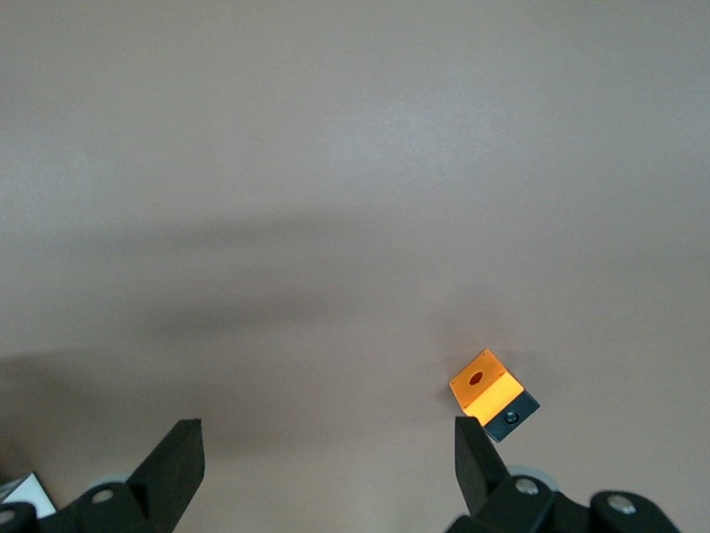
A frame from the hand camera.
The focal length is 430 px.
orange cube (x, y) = [488, 388]
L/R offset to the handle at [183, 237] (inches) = not visible
